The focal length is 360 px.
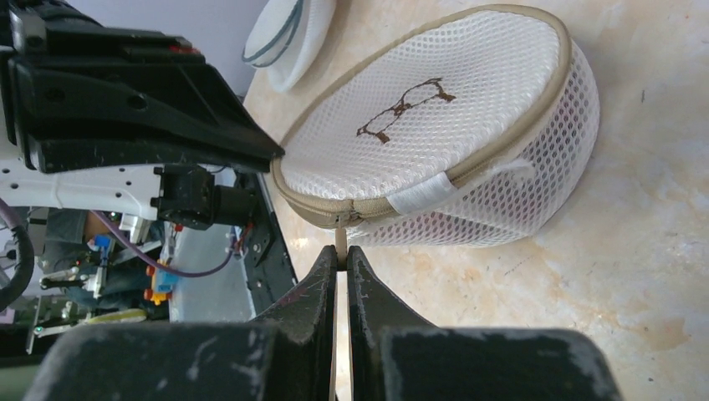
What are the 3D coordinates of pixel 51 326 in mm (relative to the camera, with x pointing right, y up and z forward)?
(-2571, -1044, 3026)

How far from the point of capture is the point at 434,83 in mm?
194

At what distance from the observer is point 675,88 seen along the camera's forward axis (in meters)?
0.19

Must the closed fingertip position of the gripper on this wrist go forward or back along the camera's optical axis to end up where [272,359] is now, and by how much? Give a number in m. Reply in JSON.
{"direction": "back", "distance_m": 0.114}

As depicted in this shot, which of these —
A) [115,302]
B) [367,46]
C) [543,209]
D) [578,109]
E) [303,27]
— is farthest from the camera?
[115,302]

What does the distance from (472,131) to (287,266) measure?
0.39 meters

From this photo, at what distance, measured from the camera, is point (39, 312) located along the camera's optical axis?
121.98 inches

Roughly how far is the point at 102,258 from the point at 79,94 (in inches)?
121.98

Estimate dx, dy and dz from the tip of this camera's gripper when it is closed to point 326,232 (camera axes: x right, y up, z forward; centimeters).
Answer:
(-3.0, -1.5, 28.3)

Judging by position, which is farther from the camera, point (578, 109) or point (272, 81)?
point (272, 81)

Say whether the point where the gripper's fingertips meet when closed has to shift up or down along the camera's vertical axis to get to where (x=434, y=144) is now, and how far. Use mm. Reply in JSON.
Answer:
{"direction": "up", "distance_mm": 45}

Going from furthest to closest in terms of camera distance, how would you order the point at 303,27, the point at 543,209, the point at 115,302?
the point at 115,302, the point at 303,27, the point at 543,209

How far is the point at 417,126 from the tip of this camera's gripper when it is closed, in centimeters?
7.0

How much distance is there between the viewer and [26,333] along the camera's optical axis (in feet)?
10.55

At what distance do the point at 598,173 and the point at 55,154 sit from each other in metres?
0.29

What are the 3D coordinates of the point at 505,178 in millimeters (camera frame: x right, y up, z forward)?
(68, 11, 162)

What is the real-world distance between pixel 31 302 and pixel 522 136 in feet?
13.72

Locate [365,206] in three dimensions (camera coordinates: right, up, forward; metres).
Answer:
(0.004, -0.001, 0.145)

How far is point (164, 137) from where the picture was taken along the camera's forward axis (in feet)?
0.66

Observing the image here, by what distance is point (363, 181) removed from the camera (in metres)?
0.15

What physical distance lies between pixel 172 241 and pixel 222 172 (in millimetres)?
440

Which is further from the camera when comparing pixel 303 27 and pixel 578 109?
pixel 303 27

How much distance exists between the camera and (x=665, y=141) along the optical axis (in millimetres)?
187

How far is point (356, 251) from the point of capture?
131 mm

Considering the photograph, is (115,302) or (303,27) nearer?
(303,27)

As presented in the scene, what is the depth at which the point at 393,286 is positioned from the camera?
0.33m

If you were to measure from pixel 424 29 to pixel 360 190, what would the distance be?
0.484ft
